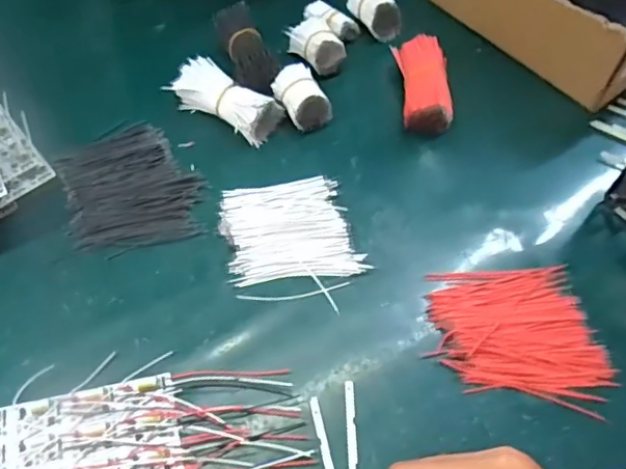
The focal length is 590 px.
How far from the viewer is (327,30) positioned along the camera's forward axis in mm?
537

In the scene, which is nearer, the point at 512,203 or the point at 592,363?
the point at 592,363

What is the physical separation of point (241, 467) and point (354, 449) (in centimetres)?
7.0

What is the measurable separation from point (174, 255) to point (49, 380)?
0.405ft

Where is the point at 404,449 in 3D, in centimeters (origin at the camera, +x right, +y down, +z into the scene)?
(5.4, 13.1, 37.5)

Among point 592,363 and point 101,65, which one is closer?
point 592,363

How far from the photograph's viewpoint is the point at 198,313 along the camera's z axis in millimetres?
416

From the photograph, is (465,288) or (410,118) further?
(410,118)

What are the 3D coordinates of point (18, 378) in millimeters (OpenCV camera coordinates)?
(-200, 98, 385)

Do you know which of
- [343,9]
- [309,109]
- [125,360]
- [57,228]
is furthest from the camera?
[343,9]

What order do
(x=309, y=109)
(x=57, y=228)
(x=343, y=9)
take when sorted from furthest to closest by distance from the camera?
(x=343, y=9), (x=309, y=109), (x=57, y=228)

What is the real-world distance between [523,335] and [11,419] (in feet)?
1.109

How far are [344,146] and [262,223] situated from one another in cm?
10.5

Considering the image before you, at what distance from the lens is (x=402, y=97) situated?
1.734 ft

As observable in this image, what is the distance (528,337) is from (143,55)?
415 mm

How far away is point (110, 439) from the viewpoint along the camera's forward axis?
36.4cm

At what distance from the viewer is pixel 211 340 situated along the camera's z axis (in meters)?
0.406

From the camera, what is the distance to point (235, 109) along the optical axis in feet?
1.582

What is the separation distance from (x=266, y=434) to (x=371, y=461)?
0.066 metres

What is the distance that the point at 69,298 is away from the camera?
418mm

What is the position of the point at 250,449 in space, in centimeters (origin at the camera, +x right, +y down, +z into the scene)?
(-3.9, 13.4, 37.0)

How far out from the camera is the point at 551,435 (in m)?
0.387

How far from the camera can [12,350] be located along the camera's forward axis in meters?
0.396
